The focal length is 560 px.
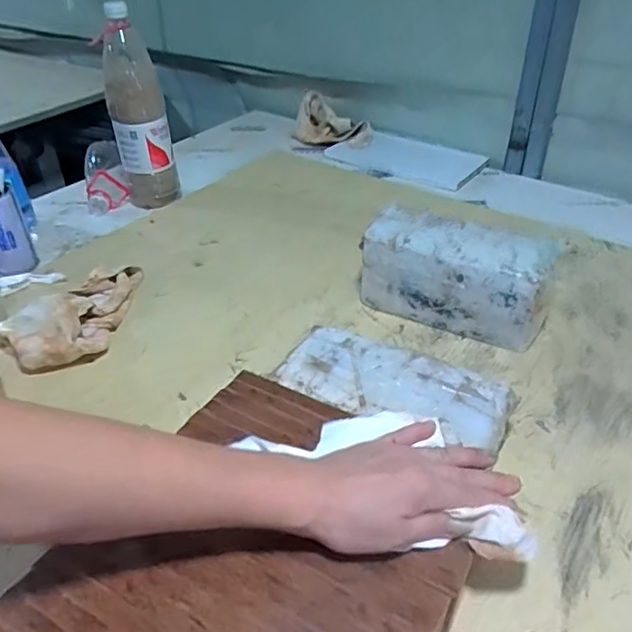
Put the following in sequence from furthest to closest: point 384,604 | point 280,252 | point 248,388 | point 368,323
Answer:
point 280,252 → point 368,323 → point 248,388 → point 384,604

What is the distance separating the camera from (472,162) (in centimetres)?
105.3

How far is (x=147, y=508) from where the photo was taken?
324 mm

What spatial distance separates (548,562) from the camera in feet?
1.441

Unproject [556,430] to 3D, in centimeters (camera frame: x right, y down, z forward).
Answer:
(23.1, 11.0, 54.1)

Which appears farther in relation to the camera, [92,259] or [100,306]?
[92,259]

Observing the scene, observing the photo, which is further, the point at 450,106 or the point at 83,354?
the point at 450,106

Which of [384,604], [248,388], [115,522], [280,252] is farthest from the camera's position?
[280,252]

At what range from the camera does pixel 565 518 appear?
0.468m

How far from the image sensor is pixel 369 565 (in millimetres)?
378

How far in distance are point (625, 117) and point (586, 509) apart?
68.7 centimetres

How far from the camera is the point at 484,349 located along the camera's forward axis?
2.090 ft

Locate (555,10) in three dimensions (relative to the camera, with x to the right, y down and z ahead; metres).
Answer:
(0.376, -0.478, 0.882)

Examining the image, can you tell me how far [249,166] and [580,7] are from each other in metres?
0.583

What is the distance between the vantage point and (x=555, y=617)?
407mm

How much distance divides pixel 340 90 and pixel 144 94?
1.452 ft

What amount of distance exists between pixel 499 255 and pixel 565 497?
0.827ft

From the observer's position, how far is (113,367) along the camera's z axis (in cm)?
63.1

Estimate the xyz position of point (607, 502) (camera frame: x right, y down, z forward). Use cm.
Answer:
(24.9, 15.9, 48.1)

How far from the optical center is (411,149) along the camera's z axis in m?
1.102

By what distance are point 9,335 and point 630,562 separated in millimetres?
630

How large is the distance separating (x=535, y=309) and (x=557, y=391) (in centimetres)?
8.9

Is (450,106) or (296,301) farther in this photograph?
(450,106)
